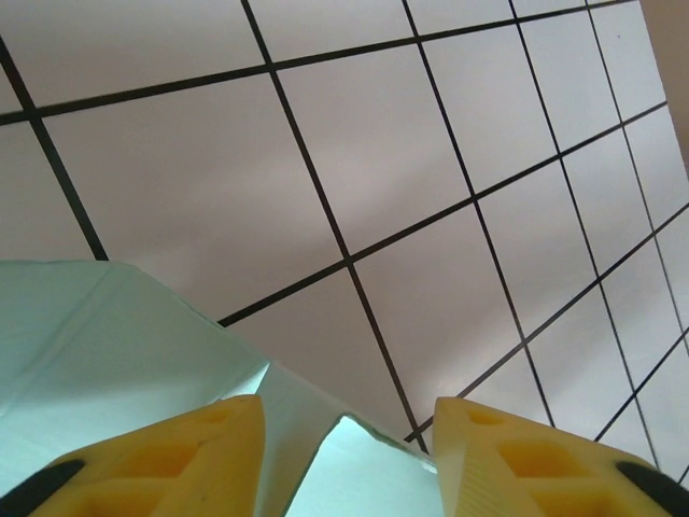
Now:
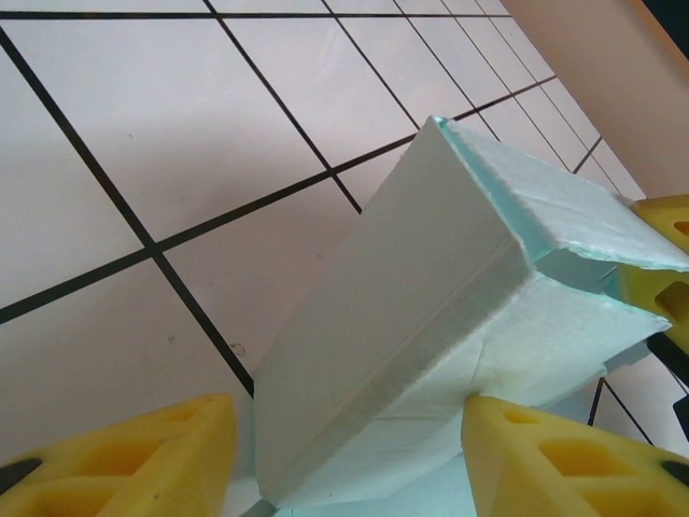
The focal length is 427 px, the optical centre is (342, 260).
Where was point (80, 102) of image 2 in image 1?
out of view
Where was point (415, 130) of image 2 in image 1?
[337, 258]
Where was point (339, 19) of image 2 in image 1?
[279, 73]
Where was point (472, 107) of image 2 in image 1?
[468, 194]
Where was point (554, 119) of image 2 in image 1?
[619, 185]
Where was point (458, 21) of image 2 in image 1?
[522, 29]
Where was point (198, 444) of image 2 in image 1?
on the gripper
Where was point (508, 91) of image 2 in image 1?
[556, 149]
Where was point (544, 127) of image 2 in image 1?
[590, 205]
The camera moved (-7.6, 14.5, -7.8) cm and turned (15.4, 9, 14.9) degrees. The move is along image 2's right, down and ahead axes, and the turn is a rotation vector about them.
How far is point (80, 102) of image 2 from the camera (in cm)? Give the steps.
In image 1: out of view, so can't triangulate
Depth ~ 15.1 cm
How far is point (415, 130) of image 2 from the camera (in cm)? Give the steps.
In image 1: (337, 258)
Lens distortion: small
Without the rotation = (337, 258) rotated by (-15.4, -9, -14.9) degrees = (283, 386)
Disparity in y = 386 - 130 = 256 px
Pixels from centre = 386 - 260 = 126 px
Depth = (focal length * move down - pixels from centre * move ahead) / disparity = (427 * 14.5 - 126 * (-7.8)) / 256 = (6191.5 - (-982.8)) / 256 = 7174.3 / 256 = 28.0 cm
